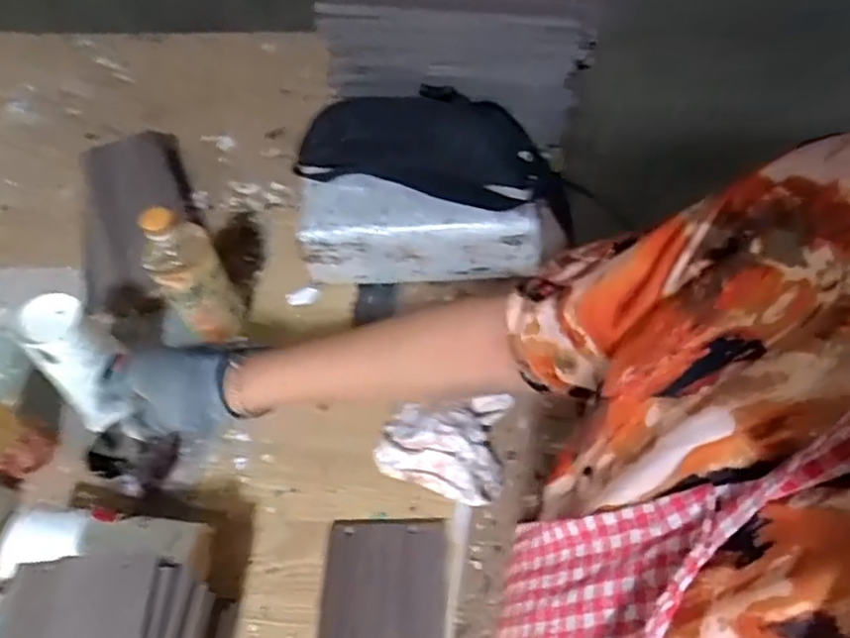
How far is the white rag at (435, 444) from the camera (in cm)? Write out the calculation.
Endpoints: (373, 457), (498, 457)
Actual size ≈ 12.8 cm
Size in the image = 498 - 373 = 125 px
Focal length ≈ 650 px
Distance from the camera = focal length * actual size / size in the image = 650 * 12.8 / 125 = 66.6 cm
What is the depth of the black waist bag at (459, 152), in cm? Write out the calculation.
Endpoints: (310, 126), (589, 193)
Actual size ≈ 34.2 cm
Size in the image = sqrt((589 - 310)^2 + (193 - 126)^2) = 287 px
Distance from the camera = focal length * actual size / size in the image = 650 * 34.2 / 287 = 77.5 cm
